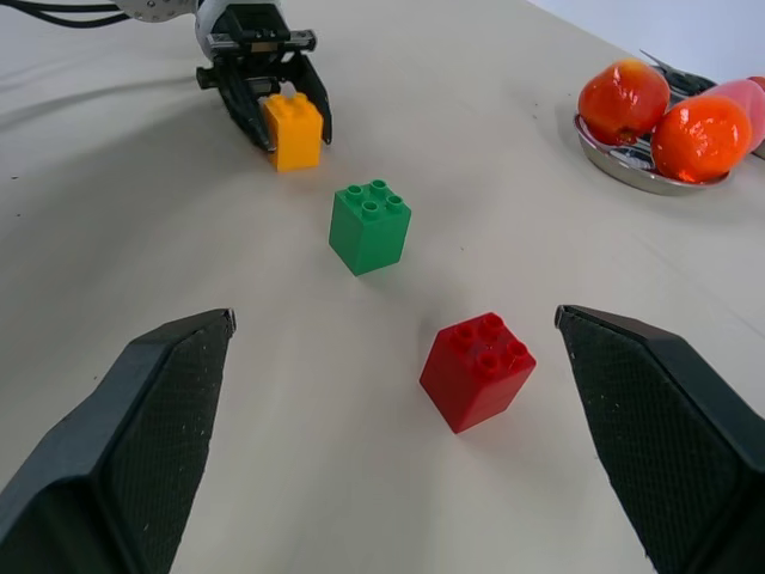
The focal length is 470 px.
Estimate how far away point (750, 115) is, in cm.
43.5
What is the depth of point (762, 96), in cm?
45.1
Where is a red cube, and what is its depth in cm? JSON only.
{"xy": [476, 370], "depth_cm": 18.5}
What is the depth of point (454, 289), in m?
0.276
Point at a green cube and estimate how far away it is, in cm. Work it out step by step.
Position in the image: (371, 215)
Opposite edges: (357, 186), (382, 267)
Span in pixels = √((382 − 357)² + (267 − 186)²) = 85 px
Physical span ≈ 4.8 cm
Depth = focal length × physical span ÷ span in pixels = 470 × 4.8 ÷ 85 = 26.5 cm
